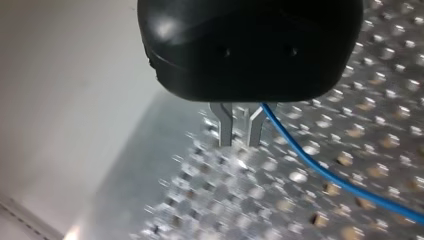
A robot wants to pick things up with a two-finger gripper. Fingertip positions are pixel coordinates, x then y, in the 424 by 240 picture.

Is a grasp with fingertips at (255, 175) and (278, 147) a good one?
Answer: No

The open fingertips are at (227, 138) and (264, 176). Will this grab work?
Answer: No

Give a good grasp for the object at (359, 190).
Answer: [[272, 147], [293, 119]]

